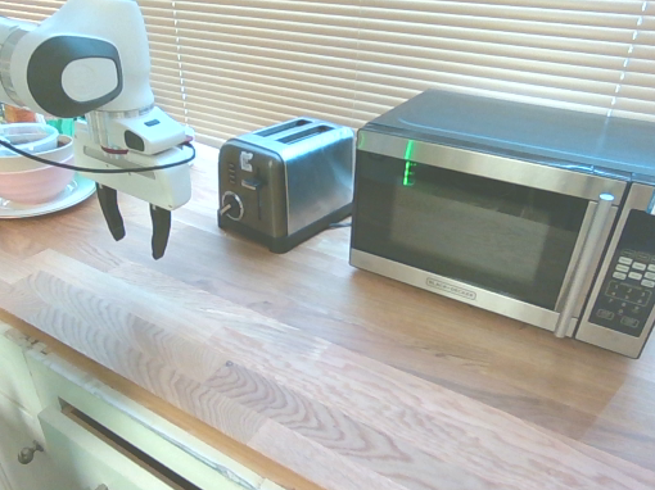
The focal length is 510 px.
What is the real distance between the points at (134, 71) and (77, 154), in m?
0.185
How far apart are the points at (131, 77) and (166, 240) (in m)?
0.232
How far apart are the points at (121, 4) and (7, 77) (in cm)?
14.7
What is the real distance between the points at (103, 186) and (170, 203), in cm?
14.4
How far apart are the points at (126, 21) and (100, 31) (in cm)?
3.5
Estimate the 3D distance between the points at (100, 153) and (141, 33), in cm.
17.9
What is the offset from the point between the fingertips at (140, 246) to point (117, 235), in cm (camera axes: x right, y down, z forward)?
-3.8, -1.7, 0.8
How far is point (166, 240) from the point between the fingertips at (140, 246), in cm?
5.8
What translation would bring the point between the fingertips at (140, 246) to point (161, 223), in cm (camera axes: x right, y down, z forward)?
4.8, -3.3, -6.1
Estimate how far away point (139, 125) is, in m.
0.631
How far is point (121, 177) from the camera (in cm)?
69.2
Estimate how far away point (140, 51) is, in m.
0.608
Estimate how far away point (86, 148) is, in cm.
71.2
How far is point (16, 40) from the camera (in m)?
0.523
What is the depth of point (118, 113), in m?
0.622
